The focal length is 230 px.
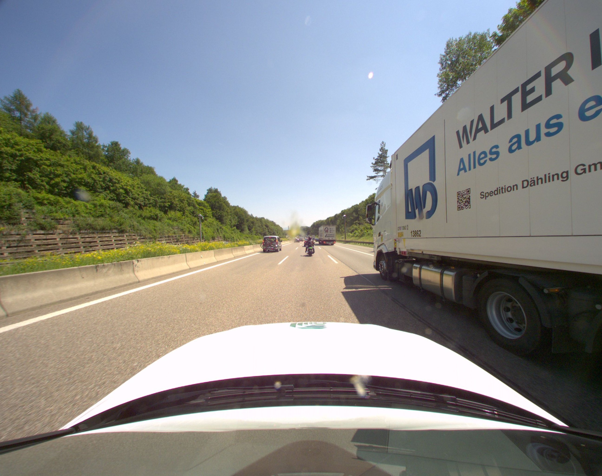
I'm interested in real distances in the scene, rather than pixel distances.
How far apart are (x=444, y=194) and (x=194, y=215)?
77.0 meters

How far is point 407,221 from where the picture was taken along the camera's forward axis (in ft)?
19.0

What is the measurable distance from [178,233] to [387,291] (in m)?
54.8

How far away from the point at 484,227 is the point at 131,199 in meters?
55.0

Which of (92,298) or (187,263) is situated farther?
(187,263)

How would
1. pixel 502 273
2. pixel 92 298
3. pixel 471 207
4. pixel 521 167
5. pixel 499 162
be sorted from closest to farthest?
1. pixel 521 167
2. pixel 499 162
3. pixel 471 207
4. pixel 502 273
5. pixel 92 298

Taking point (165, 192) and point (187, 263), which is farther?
point (165, 192)

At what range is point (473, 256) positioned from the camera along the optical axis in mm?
3579

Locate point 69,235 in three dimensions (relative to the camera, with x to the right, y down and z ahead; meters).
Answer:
(-29.09, -0.16, 27.84)

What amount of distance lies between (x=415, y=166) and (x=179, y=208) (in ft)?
218

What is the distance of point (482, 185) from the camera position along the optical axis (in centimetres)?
330

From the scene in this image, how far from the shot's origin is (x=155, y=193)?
53.1 meters

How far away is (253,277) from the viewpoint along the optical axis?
897cm

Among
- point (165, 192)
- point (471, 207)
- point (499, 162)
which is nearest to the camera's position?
point (499, 162)

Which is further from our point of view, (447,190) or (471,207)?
(447,190)

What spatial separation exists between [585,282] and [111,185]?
54133 millimetres

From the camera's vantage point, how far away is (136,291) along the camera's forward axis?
690cm

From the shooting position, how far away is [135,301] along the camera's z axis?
5.77m

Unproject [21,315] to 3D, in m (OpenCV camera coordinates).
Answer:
(-6.02, 1.65, 4.77)

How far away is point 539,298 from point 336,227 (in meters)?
42.1

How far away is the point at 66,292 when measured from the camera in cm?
579

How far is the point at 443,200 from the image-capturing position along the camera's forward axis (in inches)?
167

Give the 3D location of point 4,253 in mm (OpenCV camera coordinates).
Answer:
(-28810, 1603, 21608)
